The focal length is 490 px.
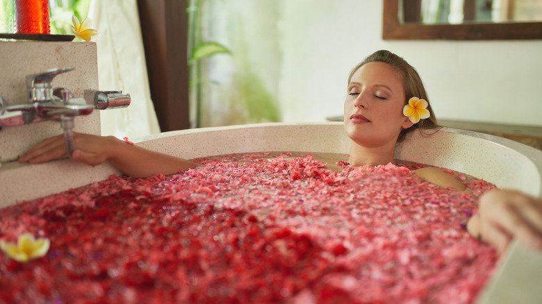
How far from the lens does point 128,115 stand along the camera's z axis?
9.30 ft

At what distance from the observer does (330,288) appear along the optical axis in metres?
0.77

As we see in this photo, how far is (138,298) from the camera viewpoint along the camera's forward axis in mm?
752

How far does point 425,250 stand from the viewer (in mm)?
931

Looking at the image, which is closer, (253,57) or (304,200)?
(304,200)

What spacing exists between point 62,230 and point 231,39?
9.49 feet

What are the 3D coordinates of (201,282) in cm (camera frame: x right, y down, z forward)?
(-11, 21, 79)

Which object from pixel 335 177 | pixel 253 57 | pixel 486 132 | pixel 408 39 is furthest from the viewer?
pixel 253 57

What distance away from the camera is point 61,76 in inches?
50.7

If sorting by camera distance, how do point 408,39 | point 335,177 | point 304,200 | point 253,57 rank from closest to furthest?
1. point 304,200
2. point 335,177
3. point 408,39
4. point 253,57

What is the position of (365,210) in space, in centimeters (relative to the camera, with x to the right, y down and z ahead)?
(23, 14, 117)

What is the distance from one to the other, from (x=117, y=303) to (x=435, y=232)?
0.64 meters

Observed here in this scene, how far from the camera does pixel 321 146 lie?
192cm

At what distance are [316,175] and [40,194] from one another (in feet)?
2.51

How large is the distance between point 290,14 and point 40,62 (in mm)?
2472

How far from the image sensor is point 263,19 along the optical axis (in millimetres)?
3627

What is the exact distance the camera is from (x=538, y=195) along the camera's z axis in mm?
952

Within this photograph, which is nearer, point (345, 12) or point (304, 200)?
point (304, 200)

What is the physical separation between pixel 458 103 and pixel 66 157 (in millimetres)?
2238

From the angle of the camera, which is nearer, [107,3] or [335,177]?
[335,177]

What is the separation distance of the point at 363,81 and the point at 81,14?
173cm

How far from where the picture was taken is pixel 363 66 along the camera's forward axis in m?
1.74

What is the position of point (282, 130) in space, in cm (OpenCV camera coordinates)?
(4, -8, 190)
